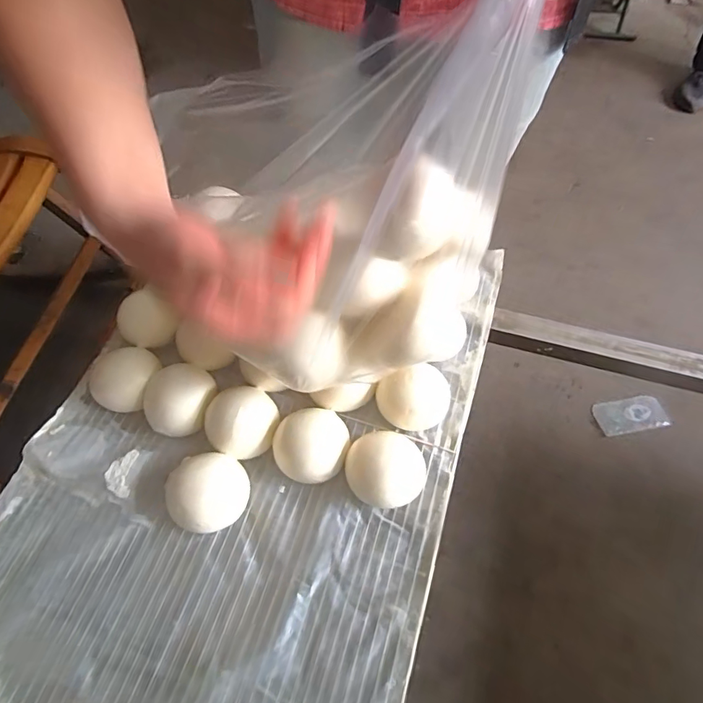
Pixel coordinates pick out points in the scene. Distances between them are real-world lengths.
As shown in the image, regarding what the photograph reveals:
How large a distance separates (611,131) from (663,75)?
321 millimetres

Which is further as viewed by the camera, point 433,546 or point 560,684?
point 560,684

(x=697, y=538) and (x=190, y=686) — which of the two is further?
(x=697, y=538)

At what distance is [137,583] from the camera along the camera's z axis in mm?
514

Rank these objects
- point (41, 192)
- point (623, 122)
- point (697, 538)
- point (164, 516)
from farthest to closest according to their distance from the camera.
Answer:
point (623, 122) → point (697, 538) → point (41, 192) → point (164, 516)

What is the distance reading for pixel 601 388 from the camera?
971 mm

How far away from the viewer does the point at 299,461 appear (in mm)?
522

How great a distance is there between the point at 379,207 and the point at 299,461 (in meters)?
0.32

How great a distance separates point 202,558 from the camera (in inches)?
20.52

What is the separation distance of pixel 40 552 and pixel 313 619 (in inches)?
12.59

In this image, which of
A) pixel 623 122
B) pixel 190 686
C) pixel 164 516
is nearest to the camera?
pixel 190 686

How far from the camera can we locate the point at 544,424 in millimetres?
955

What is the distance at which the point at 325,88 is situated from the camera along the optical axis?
20.40 inches

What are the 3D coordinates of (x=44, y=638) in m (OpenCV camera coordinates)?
(-0.324, 0.302, 0.489)

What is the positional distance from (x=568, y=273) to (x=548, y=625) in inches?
29.94

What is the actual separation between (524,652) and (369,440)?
534 mm

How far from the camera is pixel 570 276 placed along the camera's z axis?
44.10 inches

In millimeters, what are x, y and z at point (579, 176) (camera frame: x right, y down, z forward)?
(659, -507, 1316)

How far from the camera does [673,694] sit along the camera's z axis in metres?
0.77

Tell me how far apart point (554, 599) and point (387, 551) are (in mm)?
470

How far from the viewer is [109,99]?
270mm

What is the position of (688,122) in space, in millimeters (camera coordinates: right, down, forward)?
(1047, -713, 1414)

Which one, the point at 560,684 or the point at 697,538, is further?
the point at 697,538
